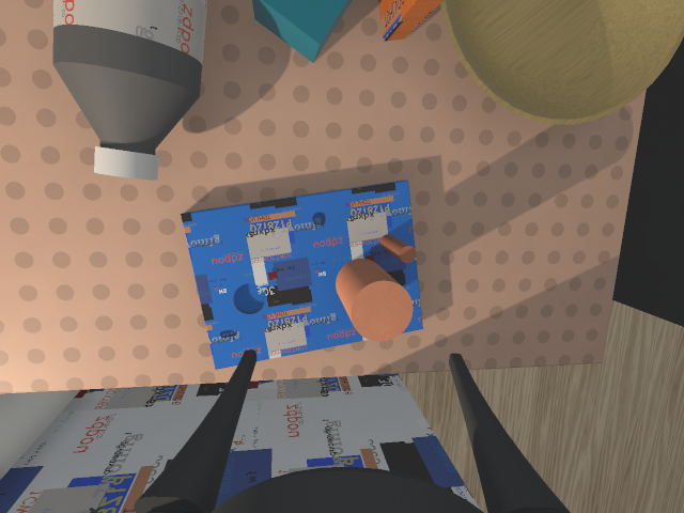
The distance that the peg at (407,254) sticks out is 1.7 inches.
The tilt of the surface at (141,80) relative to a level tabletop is 40°.
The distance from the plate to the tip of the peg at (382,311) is 2.2 inches.
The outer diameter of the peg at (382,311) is 1.3 inches.
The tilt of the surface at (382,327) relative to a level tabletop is 0°.
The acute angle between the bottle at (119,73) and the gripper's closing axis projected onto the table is 82°.
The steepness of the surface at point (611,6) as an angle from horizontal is 35°.
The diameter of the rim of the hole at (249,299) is 0.8 inches.
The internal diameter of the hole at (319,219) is 0.4 inches.
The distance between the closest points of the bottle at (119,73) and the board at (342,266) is 1.0 inches.
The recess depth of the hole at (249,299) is 0.2 inches.
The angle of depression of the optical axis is 75°.
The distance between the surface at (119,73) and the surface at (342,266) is 6.2 inches.
